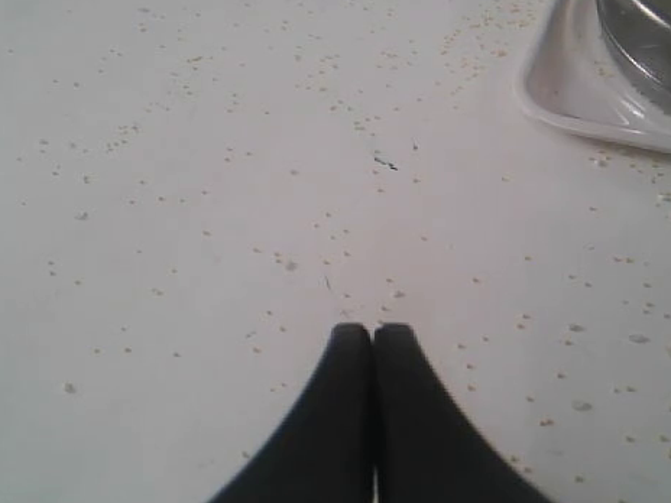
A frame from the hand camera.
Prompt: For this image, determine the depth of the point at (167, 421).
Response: 25.8 centimeters.

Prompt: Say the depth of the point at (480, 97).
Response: 34.4 centimeters.

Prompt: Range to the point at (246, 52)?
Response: 38.8 centimeters.

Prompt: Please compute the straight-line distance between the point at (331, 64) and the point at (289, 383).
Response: 18.5 centimeters.

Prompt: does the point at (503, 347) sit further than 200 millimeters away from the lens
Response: Yep.

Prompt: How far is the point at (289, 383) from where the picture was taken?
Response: 26.1 centimeters.

